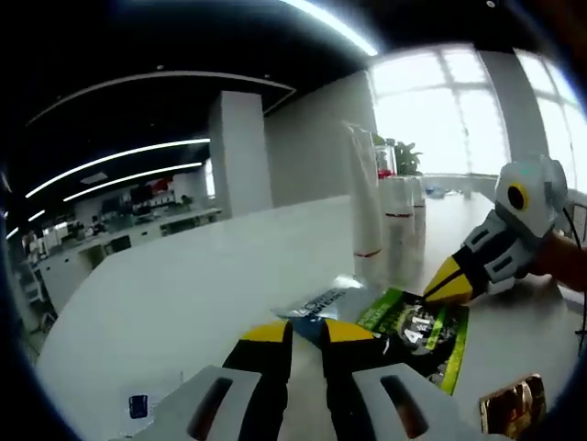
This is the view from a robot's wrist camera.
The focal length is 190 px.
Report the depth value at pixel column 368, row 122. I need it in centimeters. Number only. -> 216.2
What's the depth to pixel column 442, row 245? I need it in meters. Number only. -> 0.272
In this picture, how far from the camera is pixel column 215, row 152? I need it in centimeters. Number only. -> 258.7
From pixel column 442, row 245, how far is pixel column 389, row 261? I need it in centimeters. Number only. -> 16.1
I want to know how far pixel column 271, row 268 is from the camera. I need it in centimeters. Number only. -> 29.1
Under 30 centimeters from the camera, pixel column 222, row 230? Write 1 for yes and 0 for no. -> 0
